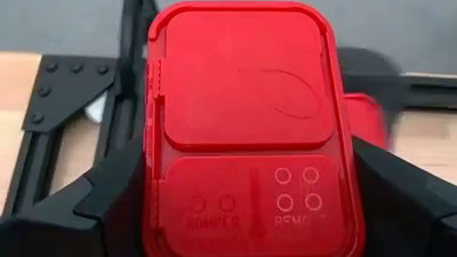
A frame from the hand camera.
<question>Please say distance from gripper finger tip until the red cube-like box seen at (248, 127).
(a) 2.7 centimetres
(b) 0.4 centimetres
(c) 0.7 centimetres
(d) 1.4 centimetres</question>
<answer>(a)</answer>
